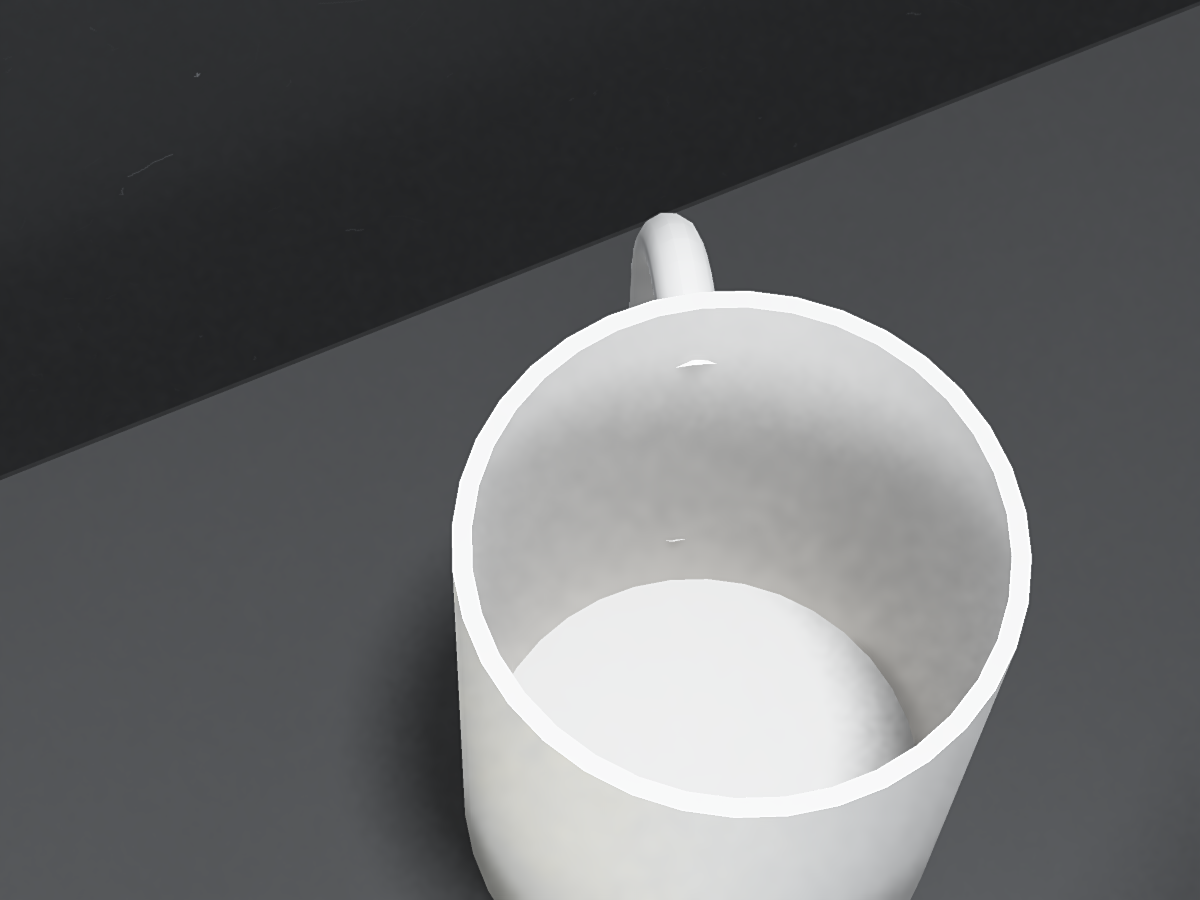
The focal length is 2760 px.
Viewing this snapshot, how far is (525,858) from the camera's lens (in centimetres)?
45.4

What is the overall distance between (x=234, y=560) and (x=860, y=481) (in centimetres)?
13.0

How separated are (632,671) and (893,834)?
0.331 feet

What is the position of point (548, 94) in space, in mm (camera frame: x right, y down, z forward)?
(-12, -83, 644)

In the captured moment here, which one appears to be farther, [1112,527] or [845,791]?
[1112,527]

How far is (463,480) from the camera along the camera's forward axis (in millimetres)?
417

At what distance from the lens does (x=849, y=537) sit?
1.600 feet

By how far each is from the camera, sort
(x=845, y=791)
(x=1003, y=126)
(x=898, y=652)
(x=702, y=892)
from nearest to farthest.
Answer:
(x=845, y=791) < (x=702, y=892) < (x=898, y=652) < (x=1003, y=126)

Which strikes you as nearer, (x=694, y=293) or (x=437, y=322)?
(x=694, y=293)

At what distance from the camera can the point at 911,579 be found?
478 millimetres

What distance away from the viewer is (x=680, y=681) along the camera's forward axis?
1.689ft

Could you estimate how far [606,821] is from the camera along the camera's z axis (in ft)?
1.345

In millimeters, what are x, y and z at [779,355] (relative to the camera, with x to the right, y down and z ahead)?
(29, -15, 444)

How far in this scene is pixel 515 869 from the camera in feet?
1.526

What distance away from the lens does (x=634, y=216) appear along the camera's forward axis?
713 mm

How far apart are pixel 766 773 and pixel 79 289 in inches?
8.35

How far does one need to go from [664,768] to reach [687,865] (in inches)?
3.61
